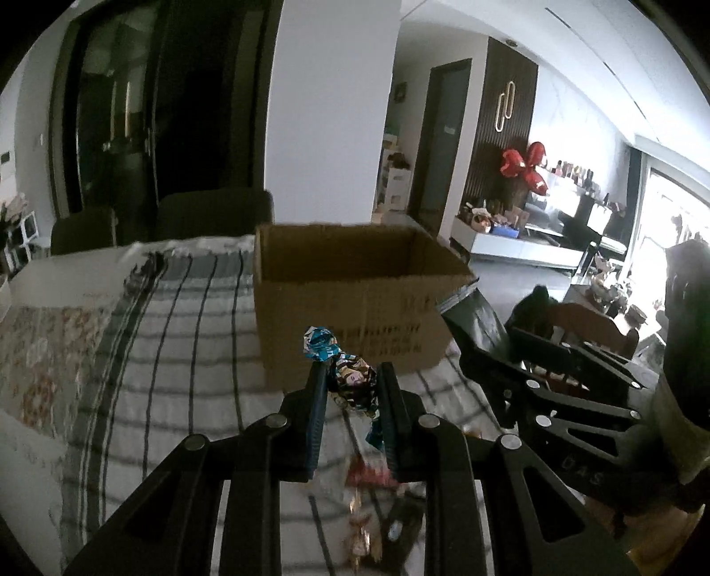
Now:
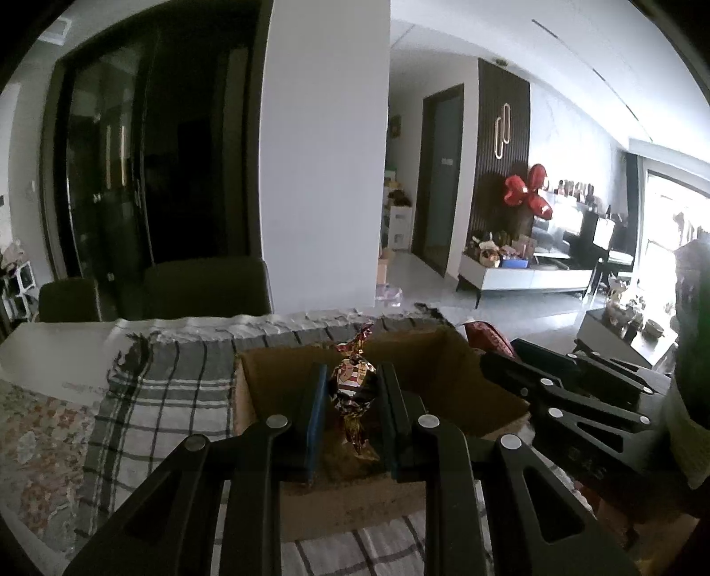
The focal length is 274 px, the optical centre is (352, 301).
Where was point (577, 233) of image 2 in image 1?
[572, 214]
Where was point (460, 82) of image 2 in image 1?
[468, 57]
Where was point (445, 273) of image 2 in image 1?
[437, 235]
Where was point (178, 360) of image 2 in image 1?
[190, 267]
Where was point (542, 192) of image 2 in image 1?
[539, 168]
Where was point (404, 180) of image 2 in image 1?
[404, 144]
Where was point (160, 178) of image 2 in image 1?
[170, 127]
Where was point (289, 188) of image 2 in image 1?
[293, 139]
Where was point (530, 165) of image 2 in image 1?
[530, 142]
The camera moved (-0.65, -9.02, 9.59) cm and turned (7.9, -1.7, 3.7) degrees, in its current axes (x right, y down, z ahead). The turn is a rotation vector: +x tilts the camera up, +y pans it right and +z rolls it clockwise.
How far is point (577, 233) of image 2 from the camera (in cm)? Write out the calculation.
Same point in image 1: (572, 214)
Lens distortion: too large to triangulate
Depth by eye ≈ 251.4 cm
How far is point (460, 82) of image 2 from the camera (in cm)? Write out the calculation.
Same point in image 1: (468, 57)
Lens distortion: too large to triangulate
Depth by eye ≈ 187.5 cm
